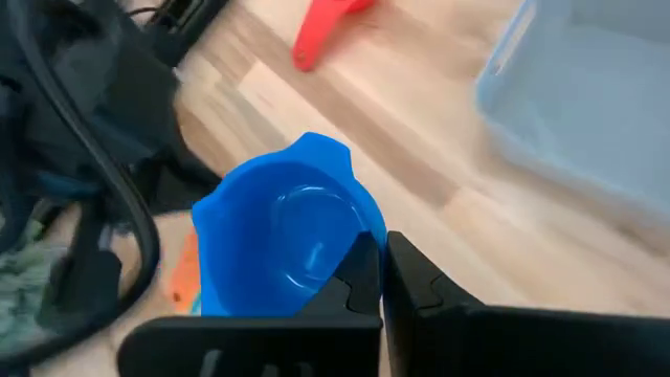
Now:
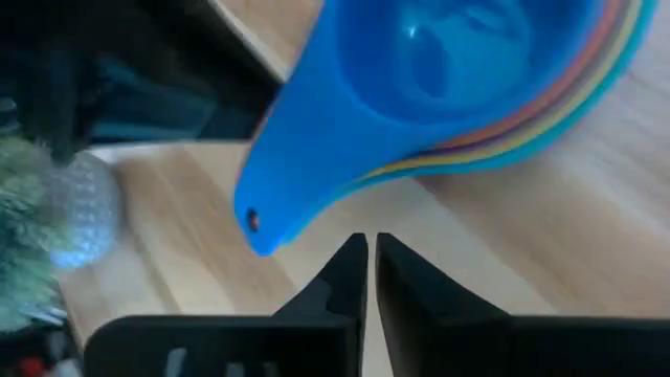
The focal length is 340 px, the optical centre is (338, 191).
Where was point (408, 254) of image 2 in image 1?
on the gripper
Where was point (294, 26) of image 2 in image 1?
hidden
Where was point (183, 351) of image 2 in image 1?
on the gripper
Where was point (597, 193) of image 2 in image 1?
hidden
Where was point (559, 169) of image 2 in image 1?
hidden
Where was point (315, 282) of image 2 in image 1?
on the gripper
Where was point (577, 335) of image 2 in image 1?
on the gripper
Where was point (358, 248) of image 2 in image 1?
on the gripper
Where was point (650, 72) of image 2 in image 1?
hidden
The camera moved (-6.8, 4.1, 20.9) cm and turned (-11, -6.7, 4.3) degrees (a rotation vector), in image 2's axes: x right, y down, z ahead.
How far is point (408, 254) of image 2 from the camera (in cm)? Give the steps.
Same point in image 1: it moves with the camera, so can't triangulate
Depth ≈ 8.7 cm
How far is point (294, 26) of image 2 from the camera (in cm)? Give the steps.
Same point in image 1: hidden, so can't triangulate
Depth ≈ 17.8 cm
